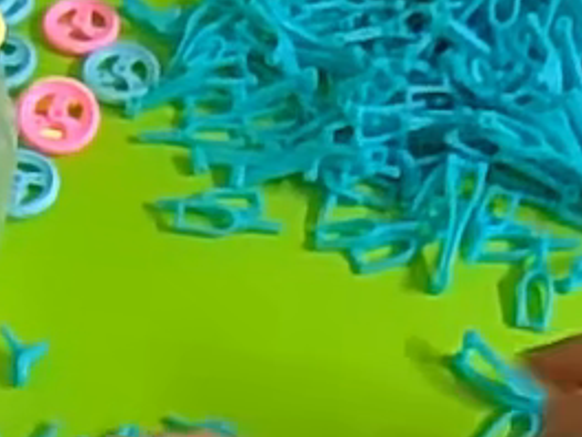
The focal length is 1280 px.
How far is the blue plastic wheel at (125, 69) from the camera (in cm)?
47.7
